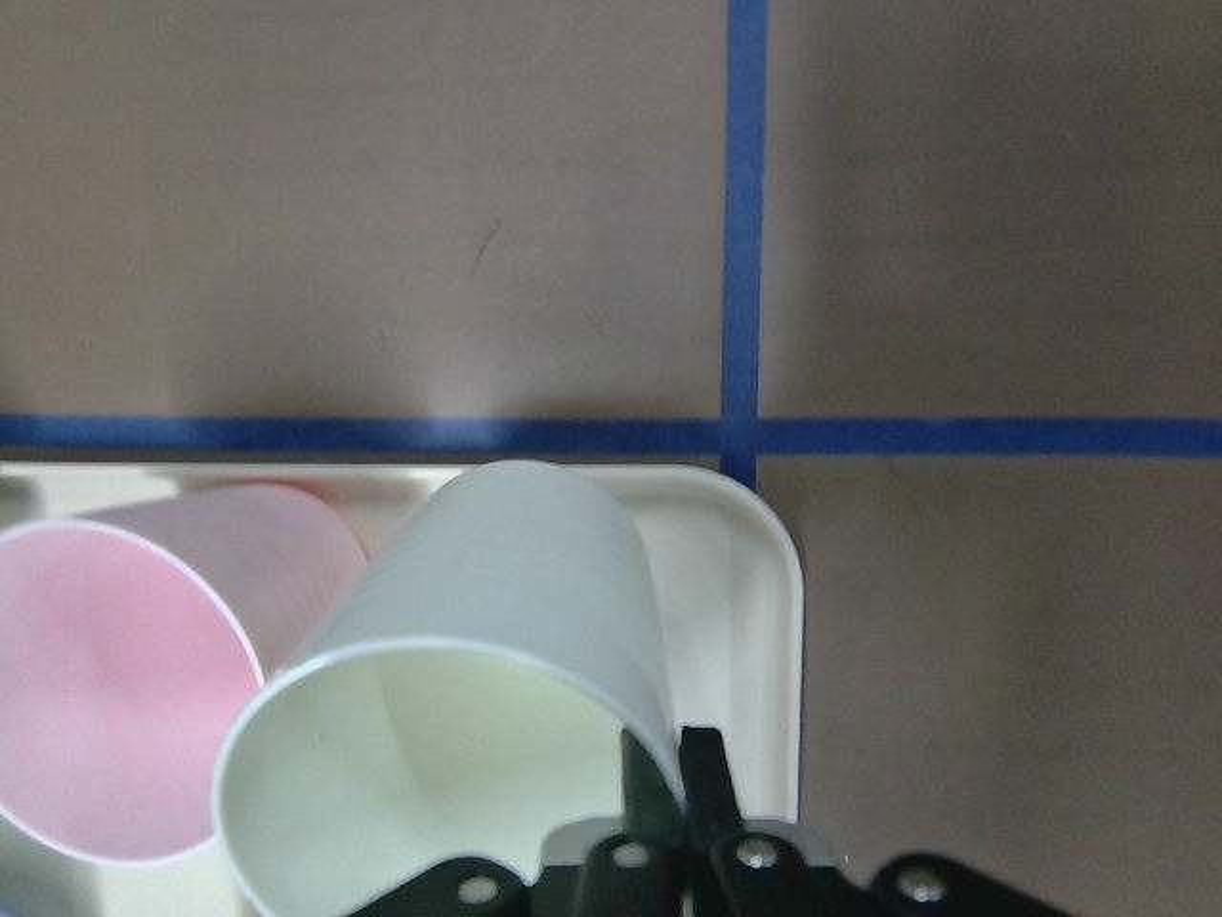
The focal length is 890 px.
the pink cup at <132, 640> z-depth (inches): 9.1
